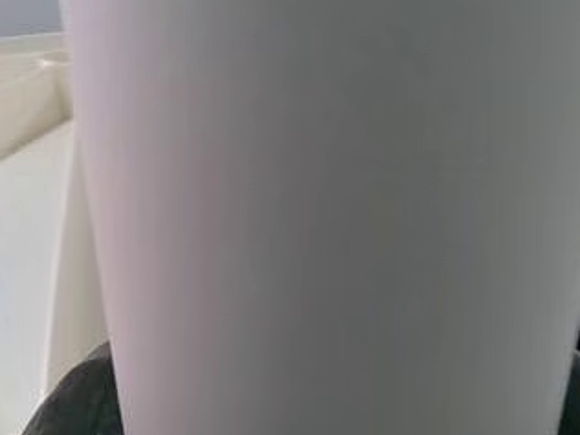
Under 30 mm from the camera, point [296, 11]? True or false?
false
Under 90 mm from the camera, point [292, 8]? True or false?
true
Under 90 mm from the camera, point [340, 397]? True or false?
true
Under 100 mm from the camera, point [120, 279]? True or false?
true
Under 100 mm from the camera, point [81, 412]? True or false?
true
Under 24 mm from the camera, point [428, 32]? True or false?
false
